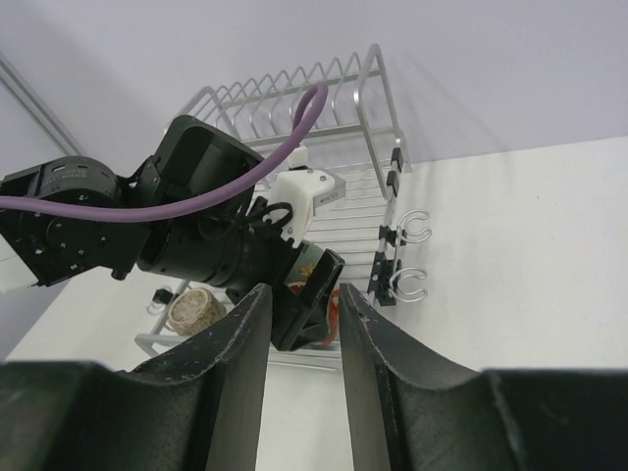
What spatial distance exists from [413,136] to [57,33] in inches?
26.24

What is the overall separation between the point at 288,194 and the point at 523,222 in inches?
14.44

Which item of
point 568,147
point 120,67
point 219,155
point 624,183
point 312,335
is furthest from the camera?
point 120,67

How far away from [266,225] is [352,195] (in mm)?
385

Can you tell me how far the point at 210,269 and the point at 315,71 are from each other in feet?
1.44

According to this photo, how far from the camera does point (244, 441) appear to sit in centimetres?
8.7

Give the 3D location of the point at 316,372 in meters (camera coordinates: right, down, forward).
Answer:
(0.003, 0.165, 0.474)

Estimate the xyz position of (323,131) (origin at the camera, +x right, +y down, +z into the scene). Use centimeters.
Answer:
(1.2, -13.2, 47.5)

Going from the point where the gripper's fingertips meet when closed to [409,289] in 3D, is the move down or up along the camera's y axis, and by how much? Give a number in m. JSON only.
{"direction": "down", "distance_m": 0.043}

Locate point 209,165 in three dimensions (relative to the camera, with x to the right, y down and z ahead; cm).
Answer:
(-7.3, -5.2, 27.0)

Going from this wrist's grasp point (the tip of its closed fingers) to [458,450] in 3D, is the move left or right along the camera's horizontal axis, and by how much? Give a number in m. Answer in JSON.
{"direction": "right", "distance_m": 0.019}

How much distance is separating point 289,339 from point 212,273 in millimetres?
92

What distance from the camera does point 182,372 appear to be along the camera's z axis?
0.223 ft

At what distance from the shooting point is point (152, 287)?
70.5 cm

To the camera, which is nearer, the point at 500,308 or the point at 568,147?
the point at 500,308

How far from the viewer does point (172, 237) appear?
272 millimetres

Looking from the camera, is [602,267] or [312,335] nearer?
[312,335]

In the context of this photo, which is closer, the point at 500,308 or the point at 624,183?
the point at 500,308

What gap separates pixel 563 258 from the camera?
0.47 m

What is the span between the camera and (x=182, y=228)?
10.87 inches

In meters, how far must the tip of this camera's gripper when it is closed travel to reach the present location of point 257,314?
0.04

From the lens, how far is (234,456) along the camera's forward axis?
0.252 feet

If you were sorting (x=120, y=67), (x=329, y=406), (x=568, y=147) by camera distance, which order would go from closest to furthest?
(x=329, y=406)
(x=568, y=147)
(x=120, y=67)

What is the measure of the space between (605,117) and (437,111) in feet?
0.79

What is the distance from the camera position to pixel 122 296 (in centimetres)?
71.8

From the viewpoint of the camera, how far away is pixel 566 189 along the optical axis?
0.54 meters

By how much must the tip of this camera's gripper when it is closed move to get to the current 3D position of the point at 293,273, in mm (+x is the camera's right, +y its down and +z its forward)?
(-15, 12, 208)
